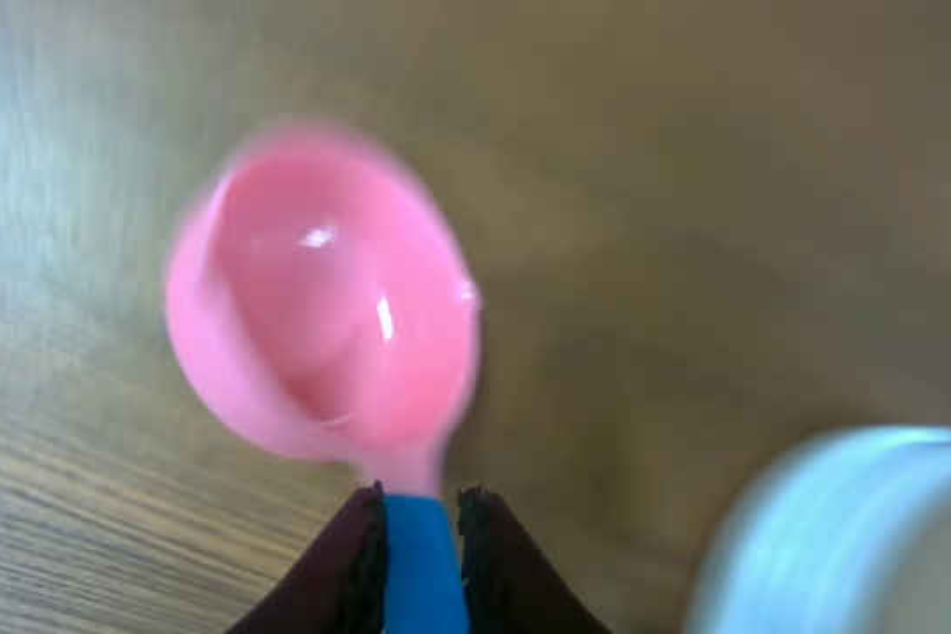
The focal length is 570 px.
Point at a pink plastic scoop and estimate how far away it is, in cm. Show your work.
Location: (324, 300)
Edge pixels: (176, 244), (478, 350)
Apparent span = sqrt((478 - 176)^2 + (350 - 244)^2) = 320 px
Real span ≈ 8.9 cm
Distance = focal length * real span / apparent span = 570 * 8.9 / 320 = 15.9 cm
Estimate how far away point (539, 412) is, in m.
0.176
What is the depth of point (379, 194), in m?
0.157
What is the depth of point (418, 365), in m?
0.159
